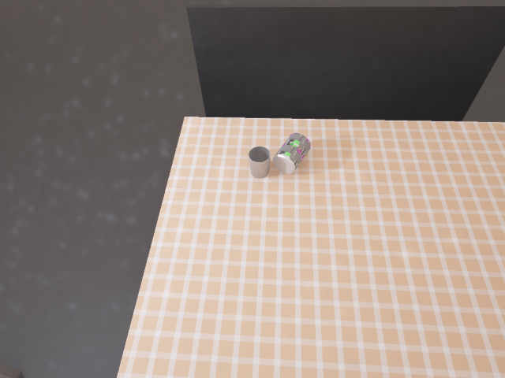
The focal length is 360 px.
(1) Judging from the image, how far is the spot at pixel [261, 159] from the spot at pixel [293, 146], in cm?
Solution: 10.7 cm
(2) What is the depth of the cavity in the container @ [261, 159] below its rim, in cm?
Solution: 7.1 cm
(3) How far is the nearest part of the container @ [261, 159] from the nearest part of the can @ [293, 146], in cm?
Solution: 1.0 cm
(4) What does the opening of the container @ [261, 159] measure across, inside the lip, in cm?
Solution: 6.1 cm
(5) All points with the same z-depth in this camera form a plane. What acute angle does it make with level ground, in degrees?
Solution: 37°
